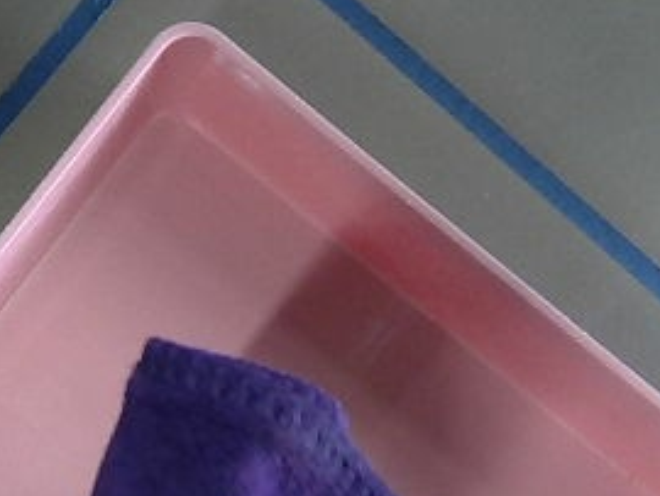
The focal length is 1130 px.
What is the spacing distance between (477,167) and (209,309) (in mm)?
126

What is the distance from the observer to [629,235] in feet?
1.614

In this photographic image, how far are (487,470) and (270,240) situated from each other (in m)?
0.132

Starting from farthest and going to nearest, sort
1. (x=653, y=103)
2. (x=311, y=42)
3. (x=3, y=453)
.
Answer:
(x=653, y=103) > (x=311, y=42) > (x=3, y=453)

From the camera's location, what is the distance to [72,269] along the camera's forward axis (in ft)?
1.436

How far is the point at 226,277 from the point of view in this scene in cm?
45.2

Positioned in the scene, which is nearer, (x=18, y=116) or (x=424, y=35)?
(x=18, y=116)

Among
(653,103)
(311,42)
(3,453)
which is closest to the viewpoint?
(3,453)

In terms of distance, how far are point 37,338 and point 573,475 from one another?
0.230 metres

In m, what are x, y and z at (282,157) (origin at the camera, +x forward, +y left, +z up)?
(0.432, 0.018, 0.034)

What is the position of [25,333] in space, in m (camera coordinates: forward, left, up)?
(0.433, 0.119, -0.033)

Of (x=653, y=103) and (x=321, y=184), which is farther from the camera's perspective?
(x=653, y=103)

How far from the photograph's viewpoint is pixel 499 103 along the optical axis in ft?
1.578

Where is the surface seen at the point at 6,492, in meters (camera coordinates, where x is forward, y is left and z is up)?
(0.430, 0.127, -0.096)

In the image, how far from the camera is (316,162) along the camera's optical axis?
0.404m

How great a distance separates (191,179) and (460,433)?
0.152 m

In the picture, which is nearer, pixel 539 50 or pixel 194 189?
pixel 194 189

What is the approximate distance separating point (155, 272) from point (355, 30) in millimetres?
128

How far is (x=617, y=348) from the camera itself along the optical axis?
0.490 metres

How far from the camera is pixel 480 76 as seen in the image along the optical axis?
47.9cm

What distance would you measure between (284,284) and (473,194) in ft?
0.287

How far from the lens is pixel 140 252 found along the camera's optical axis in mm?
444

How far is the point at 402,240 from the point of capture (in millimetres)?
432
